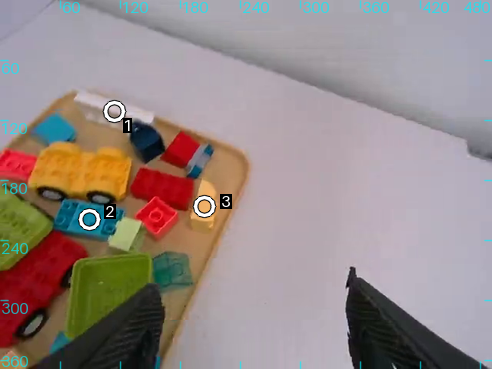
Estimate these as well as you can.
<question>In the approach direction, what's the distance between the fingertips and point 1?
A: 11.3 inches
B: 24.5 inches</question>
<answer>A</answer>
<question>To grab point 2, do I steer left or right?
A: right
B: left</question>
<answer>B</answer>
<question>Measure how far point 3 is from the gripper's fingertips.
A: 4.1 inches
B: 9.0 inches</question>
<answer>B</answer>
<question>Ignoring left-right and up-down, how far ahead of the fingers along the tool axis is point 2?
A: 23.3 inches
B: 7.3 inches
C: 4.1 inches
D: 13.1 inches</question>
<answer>B</answer>
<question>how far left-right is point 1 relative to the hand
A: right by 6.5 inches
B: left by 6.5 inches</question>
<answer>B</answer>
